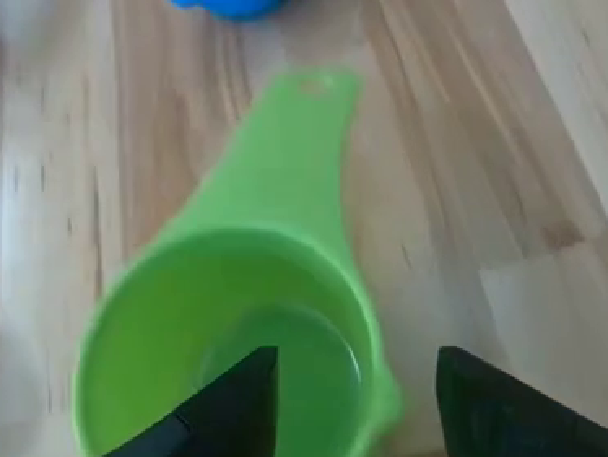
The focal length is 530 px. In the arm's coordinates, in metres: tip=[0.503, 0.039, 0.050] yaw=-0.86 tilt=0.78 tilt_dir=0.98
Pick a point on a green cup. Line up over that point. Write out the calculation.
Green cup: pixel (314, 374)
Going straight down, the gripper lands at: (373, 382)
Gap right in the image ~ -0.026 m
Gap up in the image ~ 0.012 m
Image right, in the arm's axes = (cos(yaw), sin(yaw)) = (cos(-0.86), sin(-0.86)) = (0.652, -0.758)
Image up, in the arm's axes = (-sin(yaw), cos(yaw)) = (0.758, 0.652)
Move = gap right * image right + gap up * image up = -0.026 * (0.652, -0.758) + 0.012 * (0.758, 0.652) = (-0.008, 0.028) m
New position = tip + move = (0.503, 0.039) + (-0.008, 0.028) = (0.495, 0.067) m
Distance to move = sqrt((-0.008)**2 + 0.028**2) = 0.029 m
Already lined up (within 0.02 m)? 0.029 >= 0.02, so no
